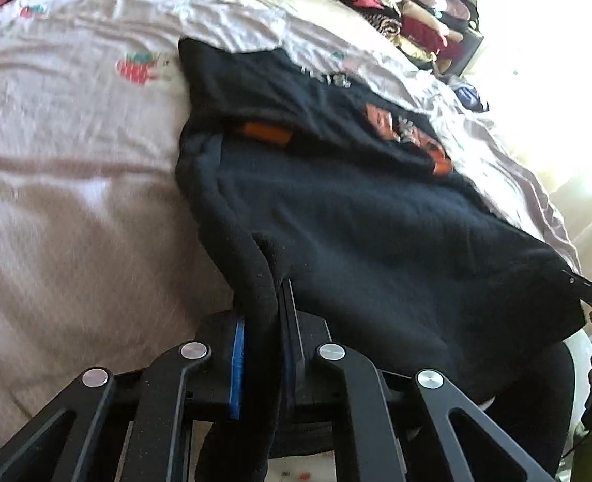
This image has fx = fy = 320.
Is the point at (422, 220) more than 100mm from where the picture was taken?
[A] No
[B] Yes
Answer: B
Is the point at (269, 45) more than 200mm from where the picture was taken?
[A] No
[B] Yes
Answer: B
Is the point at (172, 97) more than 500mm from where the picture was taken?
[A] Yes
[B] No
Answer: B
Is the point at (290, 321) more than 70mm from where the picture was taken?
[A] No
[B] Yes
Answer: B
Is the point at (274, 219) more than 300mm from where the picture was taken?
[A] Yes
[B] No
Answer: B
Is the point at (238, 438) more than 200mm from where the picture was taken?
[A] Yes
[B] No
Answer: B
